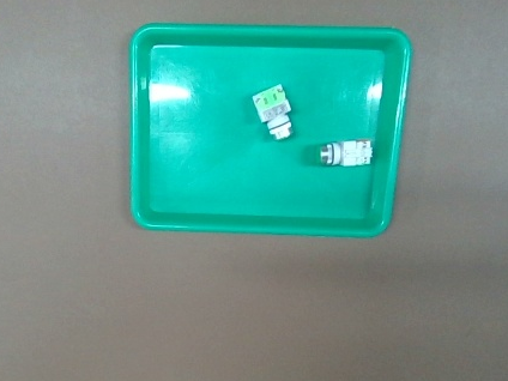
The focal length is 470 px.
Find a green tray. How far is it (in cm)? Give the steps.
Position in the image: (210, 170)
Endpoints: (131, 126), (401, 133)
Apparent size = √((401 - 131)² + (133 - 126)²) = 270 px
Real size ≈ 33.6 cm
Depth = focal length · real size / apparent size = 470 · 33.6 / 270 = 58.5 cm
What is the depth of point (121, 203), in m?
0.63
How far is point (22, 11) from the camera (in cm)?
57.4
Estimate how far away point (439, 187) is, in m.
0.61
